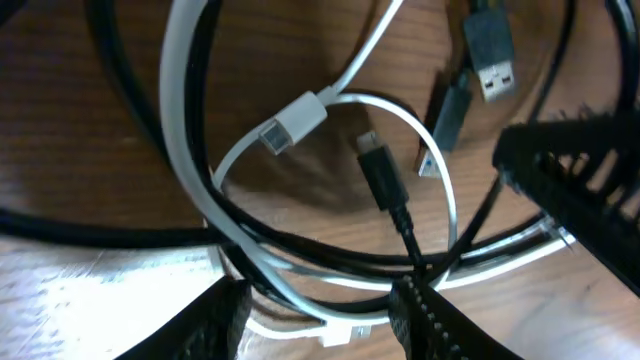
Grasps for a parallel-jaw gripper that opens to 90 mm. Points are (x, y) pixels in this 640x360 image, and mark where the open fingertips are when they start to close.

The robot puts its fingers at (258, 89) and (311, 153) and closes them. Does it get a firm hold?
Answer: Yes

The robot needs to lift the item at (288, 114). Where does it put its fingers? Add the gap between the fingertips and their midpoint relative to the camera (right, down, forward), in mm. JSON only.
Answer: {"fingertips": [[259, 77], [315, 157]], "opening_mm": 34, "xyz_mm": [-11, -20, 108]}

